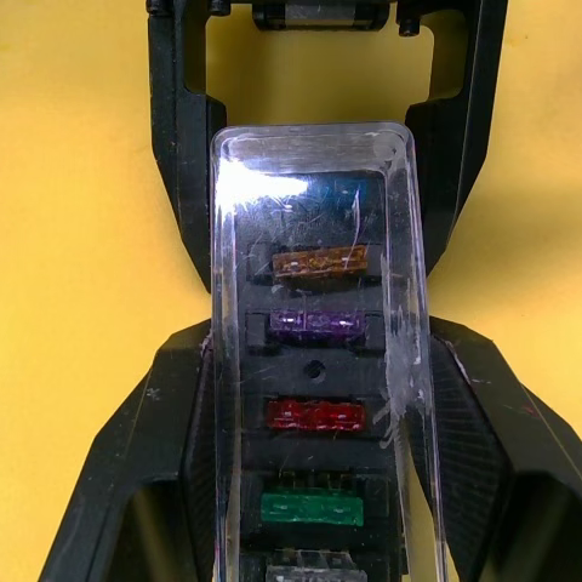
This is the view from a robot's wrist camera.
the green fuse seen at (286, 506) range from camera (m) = 0.08
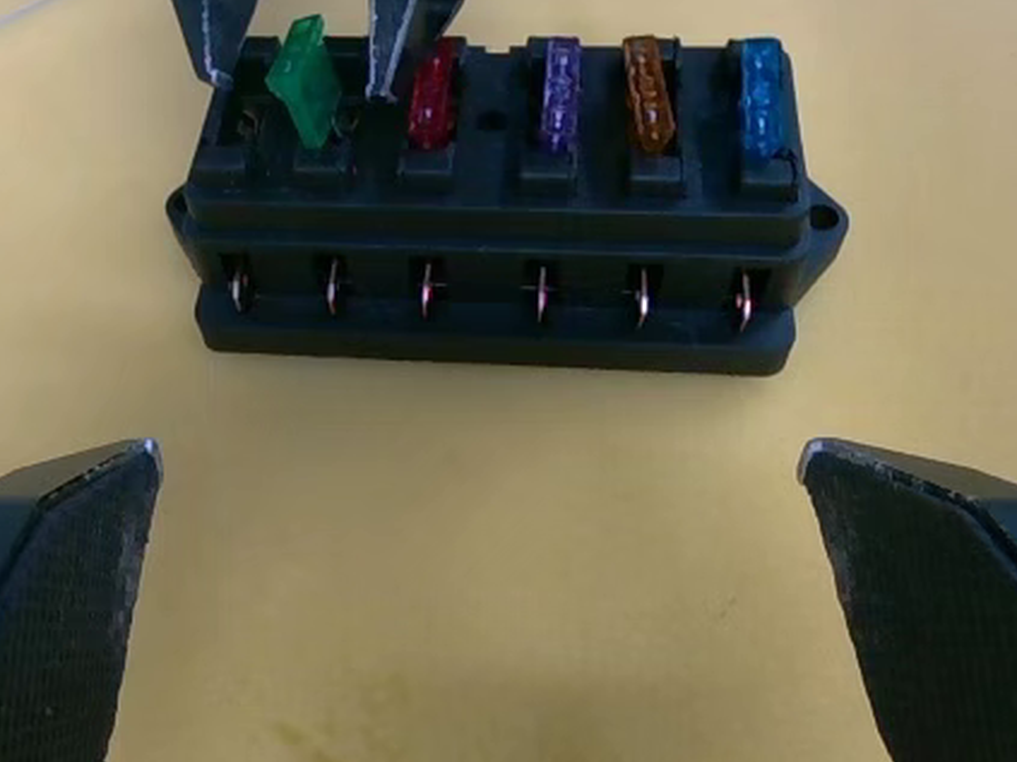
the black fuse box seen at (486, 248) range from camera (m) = 0.14
